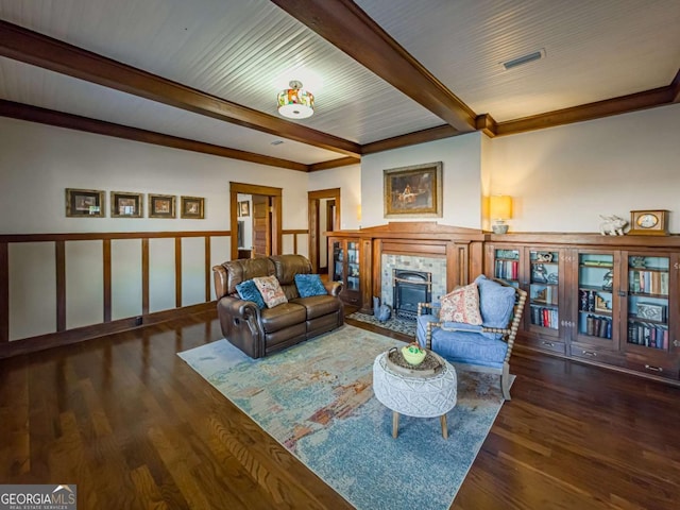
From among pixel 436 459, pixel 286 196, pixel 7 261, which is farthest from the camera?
pixel 286 196

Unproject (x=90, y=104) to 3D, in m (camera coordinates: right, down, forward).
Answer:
(-2.92, -1.76, 3.65)

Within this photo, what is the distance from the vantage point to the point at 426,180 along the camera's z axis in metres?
4.61

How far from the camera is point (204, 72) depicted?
9.37ft

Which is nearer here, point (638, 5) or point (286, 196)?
point (638, 5)

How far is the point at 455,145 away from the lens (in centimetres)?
432

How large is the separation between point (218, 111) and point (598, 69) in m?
3.74

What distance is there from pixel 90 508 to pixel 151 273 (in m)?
3.69

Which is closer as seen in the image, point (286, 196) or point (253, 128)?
point (253, 128)

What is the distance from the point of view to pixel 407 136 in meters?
4.71

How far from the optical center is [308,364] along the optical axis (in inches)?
131

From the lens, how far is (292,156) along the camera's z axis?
630 cm

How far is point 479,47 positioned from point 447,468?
3048mm

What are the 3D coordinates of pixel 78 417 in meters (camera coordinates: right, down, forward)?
(-2.04, 1.26, 2.43)

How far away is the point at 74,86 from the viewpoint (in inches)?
126

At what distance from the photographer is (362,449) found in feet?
6.84

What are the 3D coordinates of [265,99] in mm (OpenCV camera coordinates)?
(-827, -1718, 3438)

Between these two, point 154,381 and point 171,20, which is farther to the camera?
point 154,381

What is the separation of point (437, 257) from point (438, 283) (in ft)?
1.22

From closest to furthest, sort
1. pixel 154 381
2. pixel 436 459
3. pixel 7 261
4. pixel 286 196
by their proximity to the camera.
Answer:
pixel 436 459 → pixel 154 381 → pixel 7 261 → pixel 286 196

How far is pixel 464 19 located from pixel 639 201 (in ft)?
9.66

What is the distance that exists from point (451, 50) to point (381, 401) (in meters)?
2.77

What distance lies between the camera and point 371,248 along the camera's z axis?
522cm
